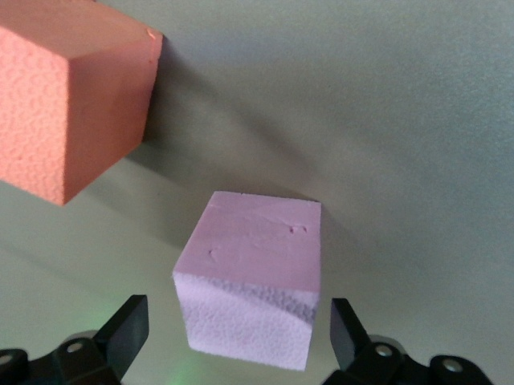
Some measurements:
- In standard image coordinates, where y grows downward, which of the orange block near 67,96 or the pink block near 254,241 has the smaller y value?
- The orange block
- In a horizontally flipped copy of this image, which side of the pink block near 254,241 would the orange block near 67,96 be on, left or right?
- Right
- If you convert top-origin pixel y to y-up coordinates using y' = height - y, which has the larger y', the pink block near 254,241 or the orange block near 67,96?
- The orange block
- Relative to the orange block near 67,96, is the camera's pointing error a rightward one?
- Yes
